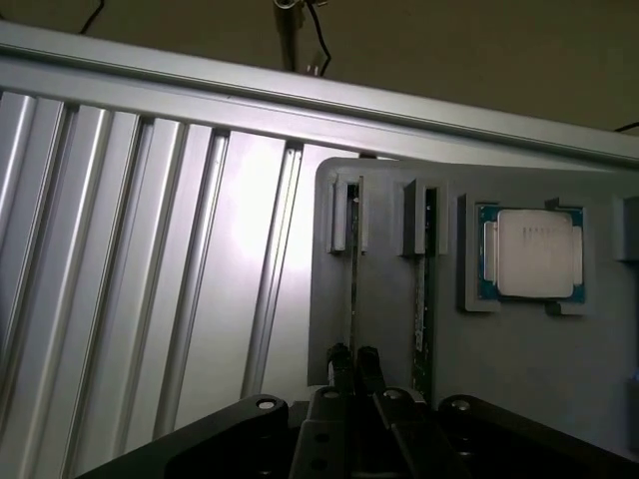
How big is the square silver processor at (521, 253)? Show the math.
Physical size ~ 5.0 cm
Edge pixels: (484, 253), (582, 253)
Size in pixels = 582 - 484 = 98 px
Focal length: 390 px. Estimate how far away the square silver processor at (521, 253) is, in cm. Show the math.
Depth = focal length * physical size / size in pixels = 390 * 5.0 / 98 = 19.9 cm
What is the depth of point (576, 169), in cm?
22.5
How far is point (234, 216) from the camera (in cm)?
21.0
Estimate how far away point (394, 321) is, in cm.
20.0
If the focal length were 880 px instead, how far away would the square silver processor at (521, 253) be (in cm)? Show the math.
Depth = focal length * physical size / size in pixels = 880 * 5.0 / 98 = 44.9 cm
